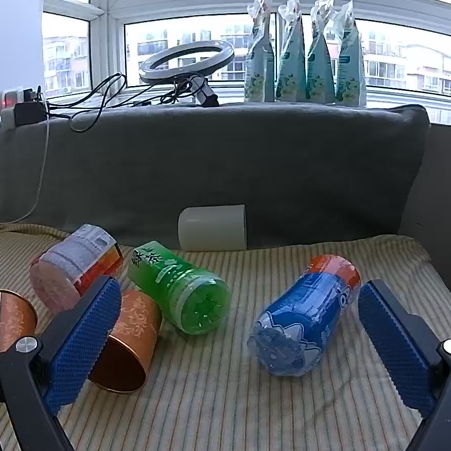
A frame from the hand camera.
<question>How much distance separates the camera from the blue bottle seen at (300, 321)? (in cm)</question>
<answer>22.7 cm, roughly.</answer>
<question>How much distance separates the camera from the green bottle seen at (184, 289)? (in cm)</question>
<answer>27.2 cm, roughly.</answer>
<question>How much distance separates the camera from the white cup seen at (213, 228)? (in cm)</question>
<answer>43.6 cm, roughly.</answer>
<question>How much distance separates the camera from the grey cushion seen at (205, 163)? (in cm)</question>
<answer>46.2 cm, roughly.</answer>
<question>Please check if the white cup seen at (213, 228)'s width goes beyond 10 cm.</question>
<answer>no</answer>
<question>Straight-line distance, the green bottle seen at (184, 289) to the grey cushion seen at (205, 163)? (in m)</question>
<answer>Just about 0.231 m.</answer>
